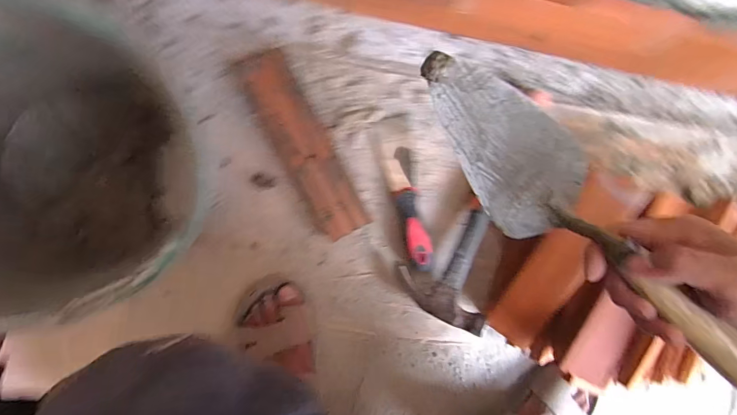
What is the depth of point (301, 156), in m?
0.460
